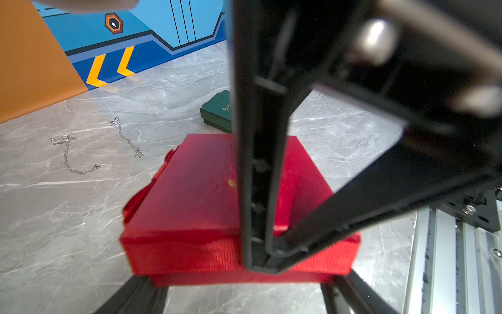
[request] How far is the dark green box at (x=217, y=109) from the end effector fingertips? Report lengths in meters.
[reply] About 0.290 meters.
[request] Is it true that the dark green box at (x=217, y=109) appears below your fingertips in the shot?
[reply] No.
